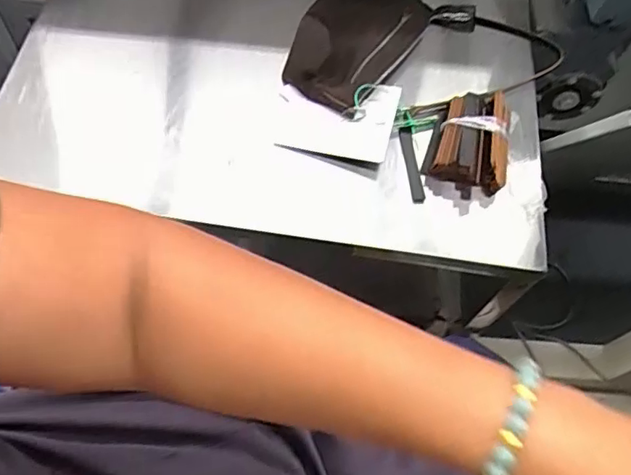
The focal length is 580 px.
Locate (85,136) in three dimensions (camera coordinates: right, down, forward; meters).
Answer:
(-0.330, -0.145, 0.826)

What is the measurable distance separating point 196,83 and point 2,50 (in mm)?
646

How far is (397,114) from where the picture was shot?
747 millimetres

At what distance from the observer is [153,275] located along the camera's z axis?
0.833 feet

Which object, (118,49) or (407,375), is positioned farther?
(118,49)

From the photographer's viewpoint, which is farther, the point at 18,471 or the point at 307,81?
the point at 307,81

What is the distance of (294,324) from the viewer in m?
0.256

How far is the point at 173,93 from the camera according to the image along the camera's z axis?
0.782 m

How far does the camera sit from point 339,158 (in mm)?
718

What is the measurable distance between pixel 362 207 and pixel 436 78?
24.1cm

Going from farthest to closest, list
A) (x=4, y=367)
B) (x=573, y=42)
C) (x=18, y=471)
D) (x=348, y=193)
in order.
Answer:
(x=573, y=42)
(x=348, y=193)
(x=18, y=471)
(x=4, y=367)

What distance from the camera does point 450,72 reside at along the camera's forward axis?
81.3 centimetres

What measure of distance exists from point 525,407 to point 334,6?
681 mm

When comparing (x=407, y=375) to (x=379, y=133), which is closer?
(x=407, y=375)

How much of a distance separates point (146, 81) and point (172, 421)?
517mm

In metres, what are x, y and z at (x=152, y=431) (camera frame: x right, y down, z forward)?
(-0.108, 0.128, 0.385)

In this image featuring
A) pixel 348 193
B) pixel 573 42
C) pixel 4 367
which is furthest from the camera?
pixel 573 42

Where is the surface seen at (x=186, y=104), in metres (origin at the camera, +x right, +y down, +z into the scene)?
(-0.175, -0.179, 0.779)

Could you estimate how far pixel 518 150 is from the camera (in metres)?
0.747

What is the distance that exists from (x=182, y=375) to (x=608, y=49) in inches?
32.89

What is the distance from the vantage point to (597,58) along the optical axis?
2.862ft

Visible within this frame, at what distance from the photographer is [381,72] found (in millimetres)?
748
